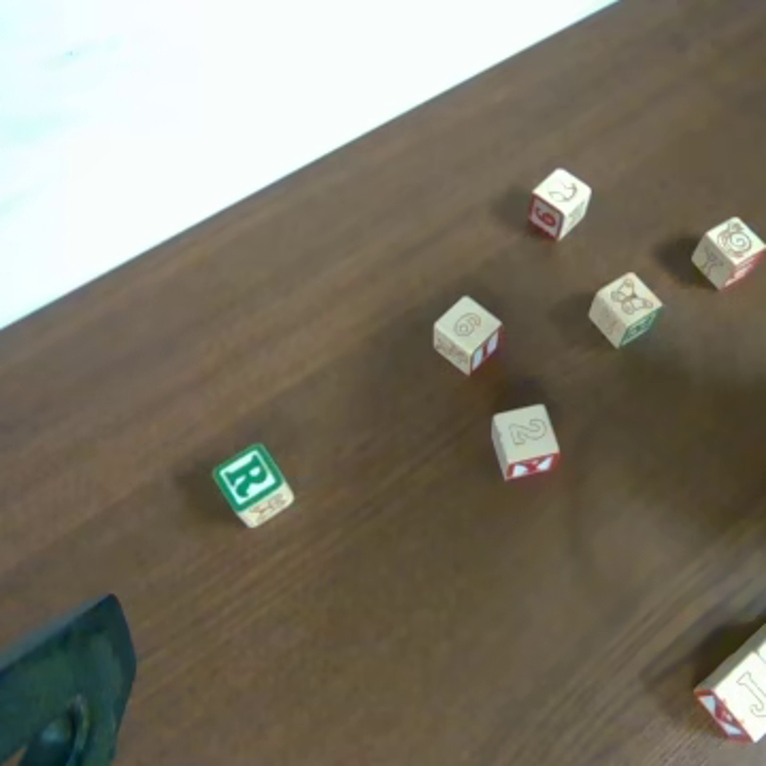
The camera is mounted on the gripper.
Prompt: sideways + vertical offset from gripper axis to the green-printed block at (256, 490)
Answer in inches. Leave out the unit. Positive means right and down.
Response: -4.6, 5.6

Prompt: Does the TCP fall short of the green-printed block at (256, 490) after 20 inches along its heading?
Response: no

